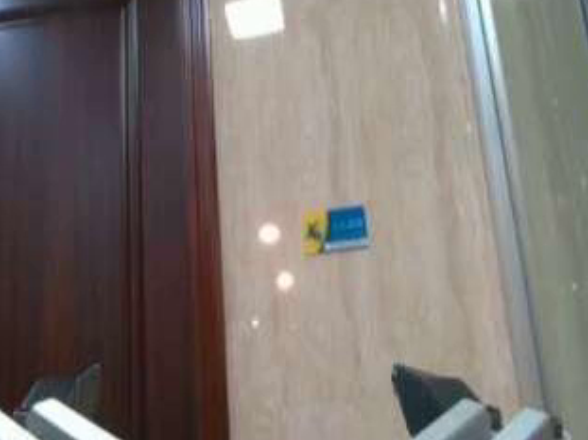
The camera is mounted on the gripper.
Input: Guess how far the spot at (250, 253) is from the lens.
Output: Around 112.9 centimeters.
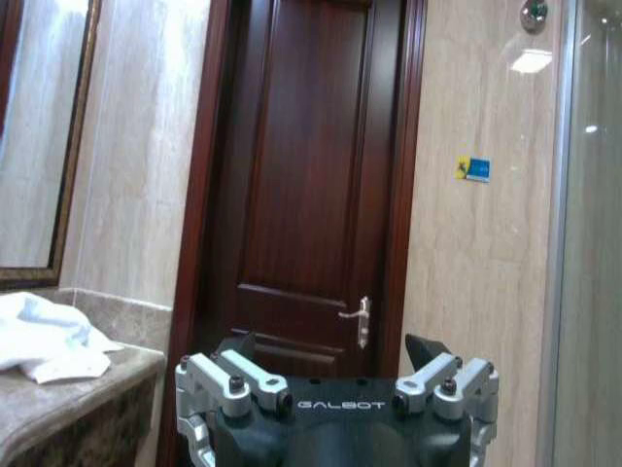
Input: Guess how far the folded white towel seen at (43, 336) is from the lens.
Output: Around 78.2 centimeters.
